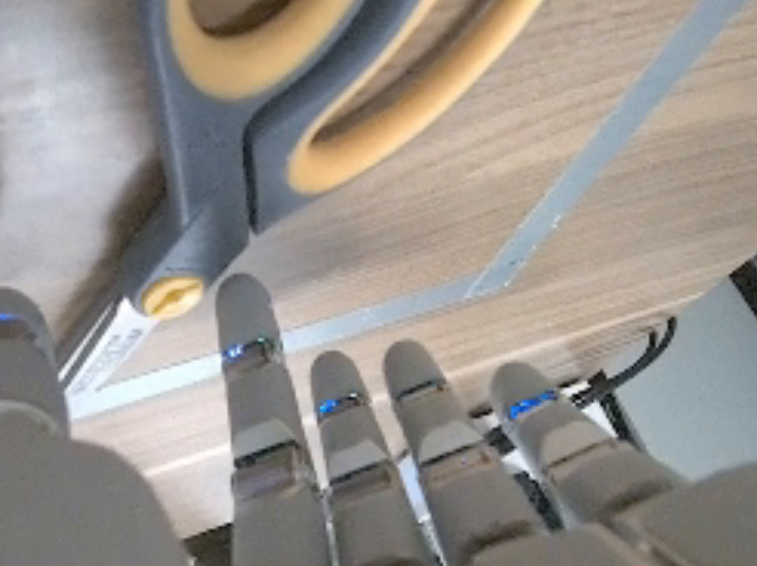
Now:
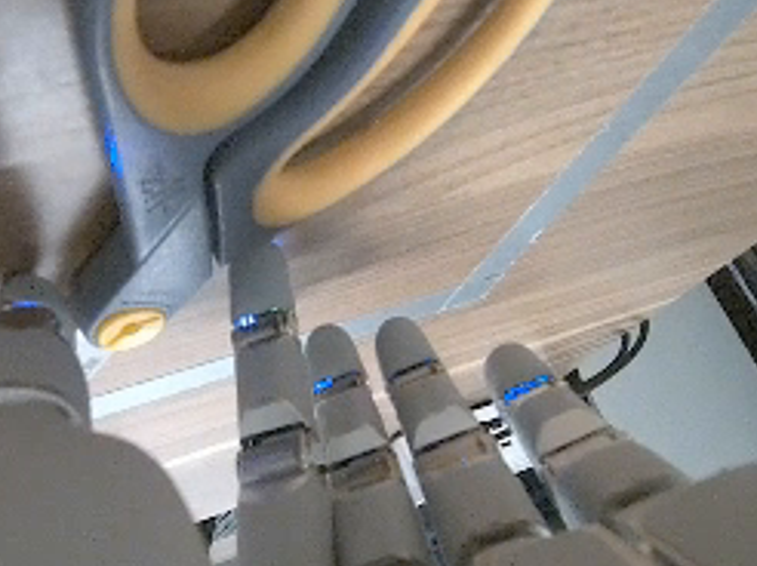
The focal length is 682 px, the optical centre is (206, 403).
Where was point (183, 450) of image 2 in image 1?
[203, 444]
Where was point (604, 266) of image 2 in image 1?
[626, 255]
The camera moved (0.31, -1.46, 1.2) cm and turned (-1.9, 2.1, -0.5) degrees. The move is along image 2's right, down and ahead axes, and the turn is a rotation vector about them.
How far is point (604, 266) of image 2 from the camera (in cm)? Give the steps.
Same point in image 1: (626, 255)
Lens distortion: small, but non-square pixels can throw off triangulation
Depth by eye ≈ 30.8 cm
